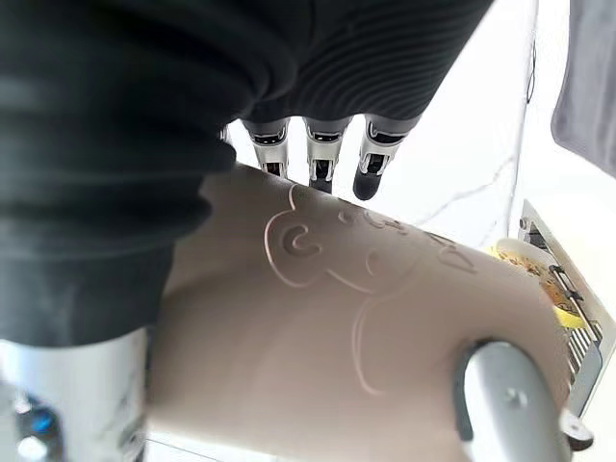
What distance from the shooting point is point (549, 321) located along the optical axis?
9.0 centimetres

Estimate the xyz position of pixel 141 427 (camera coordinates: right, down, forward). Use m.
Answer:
(-0.032, 0.038, 0.063)

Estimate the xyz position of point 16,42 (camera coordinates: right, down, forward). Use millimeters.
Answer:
(-33, -24, 34)

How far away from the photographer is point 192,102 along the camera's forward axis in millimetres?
45

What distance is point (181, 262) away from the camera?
2.74 inches

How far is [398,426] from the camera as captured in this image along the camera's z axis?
73 millimetres

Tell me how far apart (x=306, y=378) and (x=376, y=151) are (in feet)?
0.338

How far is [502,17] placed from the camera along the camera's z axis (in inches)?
22.17

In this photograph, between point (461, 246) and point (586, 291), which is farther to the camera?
point (586, 291)

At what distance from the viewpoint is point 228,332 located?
2.62 inches

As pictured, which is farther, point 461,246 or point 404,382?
point 461,246

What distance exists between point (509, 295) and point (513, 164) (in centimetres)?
76.5

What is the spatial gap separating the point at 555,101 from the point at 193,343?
673 millimetres

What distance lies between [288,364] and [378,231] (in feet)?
0.169

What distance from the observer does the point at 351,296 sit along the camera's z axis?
0.277ft

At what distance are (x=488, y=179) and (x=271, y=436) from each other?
32.80 inches

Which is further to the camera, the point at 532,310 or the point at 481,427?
the point at 532,310

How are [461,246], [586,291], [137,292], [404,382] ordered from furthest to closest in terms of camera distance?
[586,291], [461,246], [404,382], [137,292]

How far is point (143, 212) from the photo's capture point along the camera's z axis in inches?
1.87

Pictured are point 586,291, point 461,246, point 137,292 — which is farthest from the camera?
point 586,291

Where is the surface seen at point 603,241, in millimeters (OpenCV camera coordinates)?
(382, -9, 368)

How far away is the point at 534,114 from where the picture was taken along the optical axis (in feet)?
1.922
